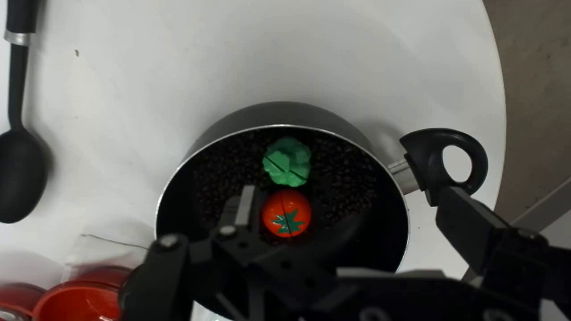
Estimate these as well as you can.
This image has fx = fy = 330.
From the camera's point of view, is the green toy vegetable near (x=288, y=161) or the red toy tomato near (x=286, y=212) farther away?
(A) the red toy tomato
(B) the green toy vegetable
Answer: A
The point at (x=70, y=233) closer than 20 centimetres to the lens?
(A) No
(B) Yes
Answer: A
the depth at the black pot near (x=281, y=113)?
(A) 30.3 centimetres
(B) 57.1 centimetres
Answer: A
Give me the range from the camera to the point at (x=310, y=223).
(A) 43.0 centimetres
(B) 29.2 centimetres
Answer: A
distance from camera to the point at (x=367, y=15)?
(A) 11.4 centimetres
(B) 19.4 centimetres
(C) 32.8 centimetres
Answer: C
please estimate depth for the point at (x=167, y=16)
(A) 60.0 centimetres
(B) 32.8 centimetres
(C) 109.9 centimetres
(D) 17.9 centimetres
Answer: B
